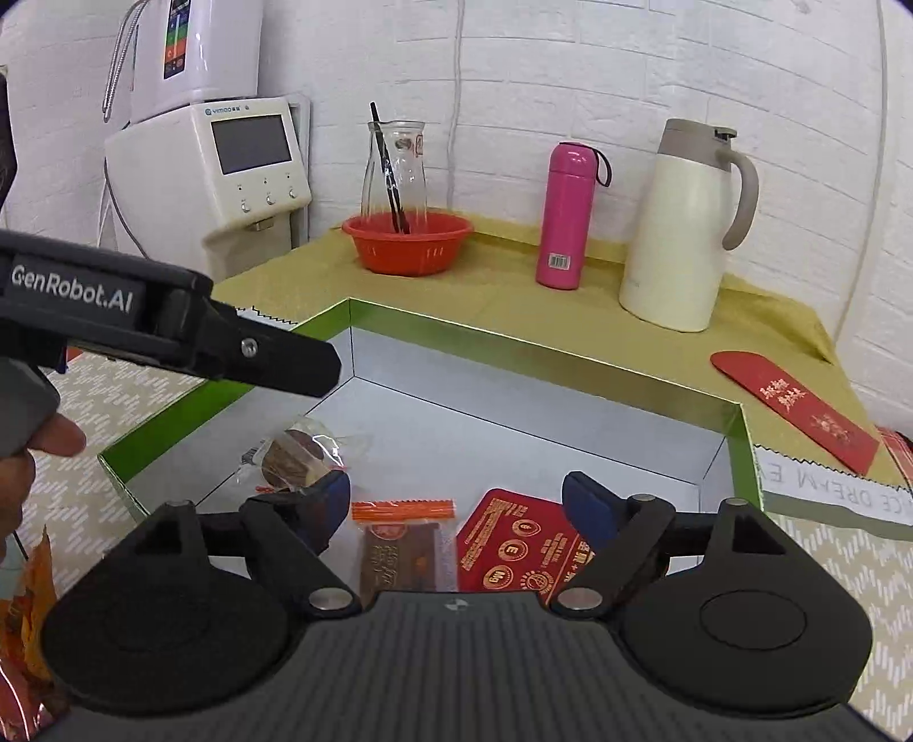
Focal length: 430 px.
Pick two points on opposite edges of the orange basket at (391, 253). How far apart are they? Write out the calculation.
Actual size ≈ 14.4 cm
Edge pixels: (355, 246), (461, 243)
Size in the image = √((461 − 355)² + (246 − 243)²) = 106 px
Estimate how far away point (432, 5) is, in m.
0.49
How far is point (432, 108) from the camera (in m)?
0.58
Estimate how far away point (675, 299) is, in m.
0.47
